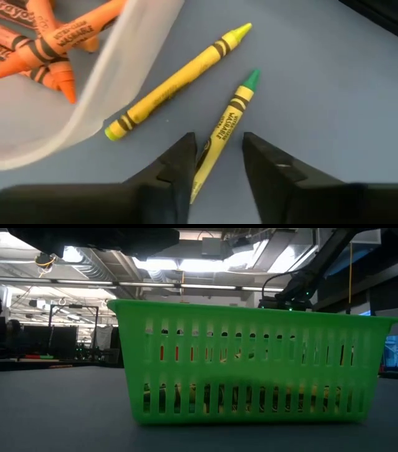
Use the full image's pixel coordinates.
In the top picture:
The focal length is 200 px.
Query: To center the green-tipped crayon @ (227, 127) on the gripper's axis, what sideways and vertical motion is required in cm?
Result: 0.4 cm to the right and 1.3 cm up, roughly.
Query: to reach the yellow crayon @ (177, 81) the gripper should move how much each direction in its frame
[cm]
Result: To get to the yellow crayon @ (177, 81): 2.1 cm to the left, 3.5 cm up and 0.3 cm forward.
